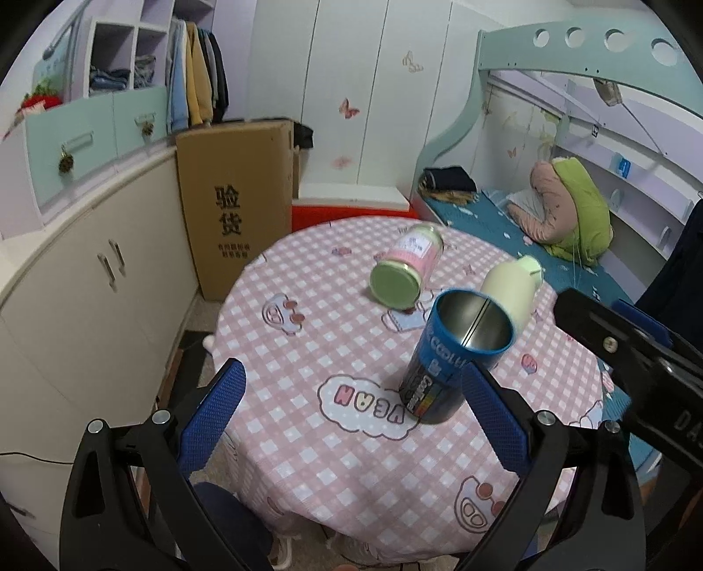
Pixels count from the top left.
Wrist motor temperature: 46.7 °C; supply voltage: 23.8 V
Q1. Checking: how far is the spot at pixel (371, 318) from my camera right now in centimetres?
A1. Around 32.8 cm.

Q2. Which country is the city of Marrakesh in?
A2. Marrakesh is in Morocco.

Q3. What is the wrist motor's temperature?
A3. 46.7 °C

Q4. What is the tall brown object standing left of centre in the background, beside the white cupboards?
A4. It is a large cardboard box with black Chinese characters on it.

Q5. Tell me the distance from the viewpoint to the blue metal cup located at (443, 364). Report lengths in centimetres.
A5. 17.5 cm from the camera.

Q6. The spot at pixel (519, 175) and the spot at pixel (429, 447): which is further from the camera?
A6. The spot at pixel (519, 175) is further away.

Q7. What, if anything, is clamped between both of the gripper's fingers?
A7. Nothing, the fingers are open

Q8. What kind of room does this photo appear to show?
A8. A bedroom

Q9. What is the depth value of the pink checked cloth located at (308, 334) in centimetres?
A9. Depth: 29.7 cm.

